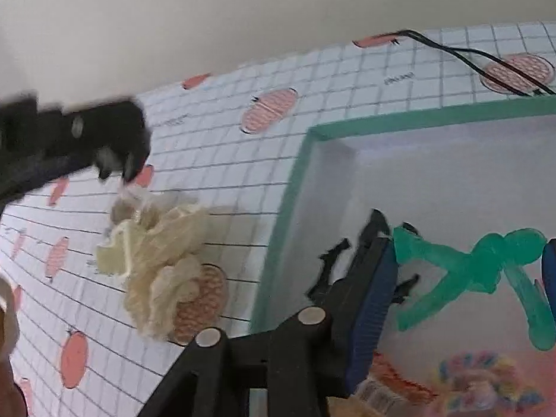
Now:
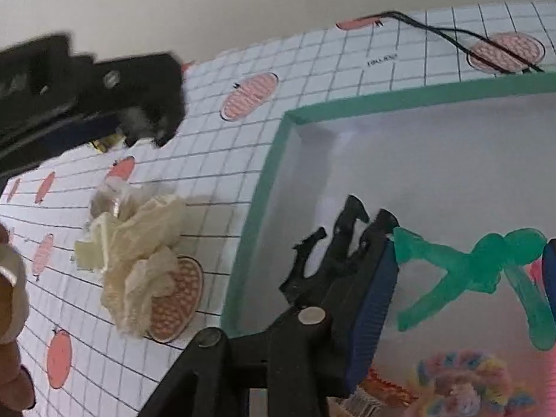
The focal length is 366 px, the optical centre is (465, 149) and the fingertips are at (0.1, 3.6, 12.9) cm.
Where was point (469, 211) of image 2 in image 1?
[481, 221]
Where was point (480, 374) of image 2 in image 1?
[495, 372]
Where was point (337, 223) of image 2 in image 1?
[361, 236]
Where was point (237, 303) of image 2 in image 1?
[264, 310]
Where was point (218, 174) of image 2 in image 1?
[241, 185]
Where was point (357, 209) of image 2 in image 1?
[379, 222]
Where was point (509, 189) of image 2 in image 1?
[521, 203]
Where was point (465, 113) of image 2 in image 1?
[480, 133]
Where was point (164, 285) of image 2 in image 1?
[189, 291]
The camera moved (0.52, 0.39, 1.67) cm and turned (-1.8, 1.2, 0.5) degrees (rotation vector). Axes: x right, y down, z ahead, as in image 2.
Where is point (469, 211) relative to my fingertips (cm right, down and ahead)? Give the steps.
In image 1: (481, 221)
Lens distortion: small
With the camera's turn undone = (481, 221) rotated by (1.8, -1.2, -0.5) degrees = (474, 209)
Shift in x = 474 - 469 = 5 px, too small to triangulate
Depth ≈ 20.7 cm
Right of the camera = (x - centre x) × depth / focal length = (469 - 465) × 20.7 / 366 = 0.2 cm
Down from the camera = (y - centre y) × depth / focal length = (211 - 149) × 20.7 / 366 = 3.5 cm
From the fingertips = (right, down, depth) - fingertips = (0.2, 3.5, 20.7) - (0.1, 3.6, 12.9) = (0.1, -0.1, 7.8) cm
Between the fingers? no
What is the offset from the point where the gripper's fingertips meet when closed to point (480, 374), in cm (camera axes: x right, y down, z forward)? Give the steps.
In image 1: (495, 372)
Lens distortion: noticeable, but triangulation still works here
With the camera's turn undone = (495, 372) rotated by (1.8, -1.2, -0.5) degrees = (489, 356)
Shift in y = 356 - 374 = -18 px
Pixels from centre = 356 - 149 = 207 px
Depth = (focal length × move down - pixels from centre × move ahead) / shift = (366 × 0.39 - 207 × 1.67) / (-18) = (142.74 - 345.69) / (-18) = -202.95 / (-18) = 11.3 cm
Right of the camera ≈ 0.5 cm
Down from the camera ≈ 8.0 cm
From the fingertips = (right, down, depth) - fingertips = (0.5, 8.0, 11.3) - (0.1, 3.6, 12.9) = (0.4, 4.4, -1.6) cm
Between the fingers? no
